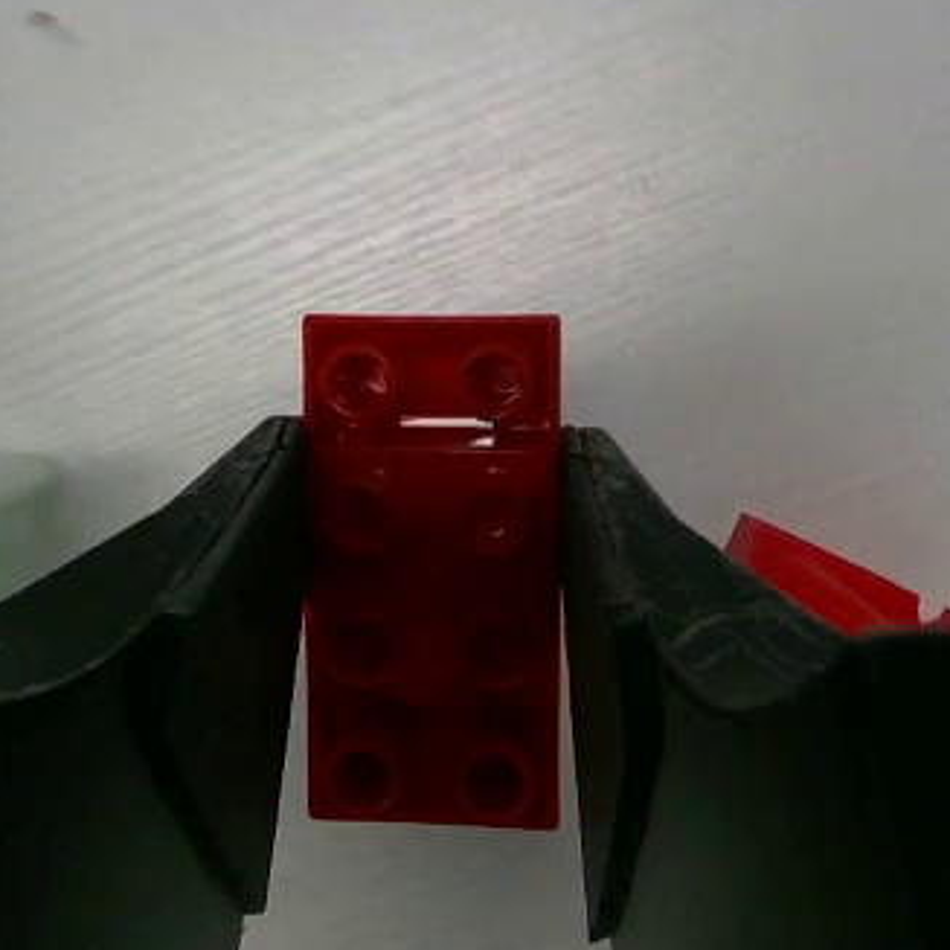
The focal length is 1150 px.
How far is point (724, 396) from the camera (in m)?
0.221
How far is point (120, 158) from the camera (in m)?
0.220
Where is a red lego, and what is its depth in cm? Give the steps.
Position in the image: (431, 411)
Edge pixels: (432, 318), (432, 820)
Apparent size = 820 - 318 = 502 px
Actual size ~ 6.0 cm
Depth = focal length * actual size / apparent size = 1150 * 6.0 / 502 = 13.7 cm
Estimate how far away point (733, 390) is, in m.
0.221
